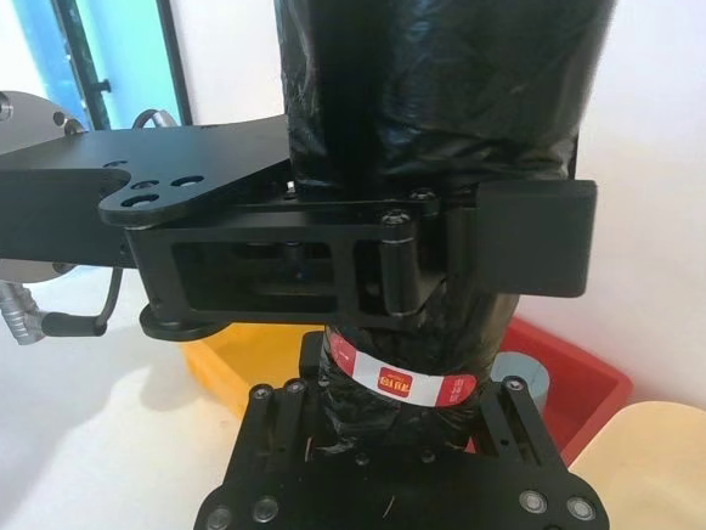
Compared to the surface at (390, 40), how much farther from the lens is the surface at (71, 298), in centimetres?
The distance from the camera to the surface at (71, 298) exceeds that to the surface at (390, 40) by 54.4 centimetres.
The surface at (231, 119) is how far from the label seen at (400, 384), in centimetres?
Going straight from the label seen at (400, 384) to the surface at (231, 119) covers 73.9 centimetres.
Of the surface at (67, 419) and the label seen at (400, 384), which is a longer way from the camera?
For the surface at (67, 419) versus the label seen at (400, 384), the deeper object is the surface at (67, 419).
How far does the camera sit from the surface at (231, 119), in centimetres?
From the viewpoint of this photo, the surface at (231, 119) is 76.3 centimetres away.
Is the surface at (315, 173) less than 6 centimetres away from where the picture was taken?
no
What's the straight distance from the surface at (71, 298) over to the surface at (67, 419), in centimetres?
The surface at (67, 419) lies at a distance from the surface at (71, 298) of about 21.3 centimetres.
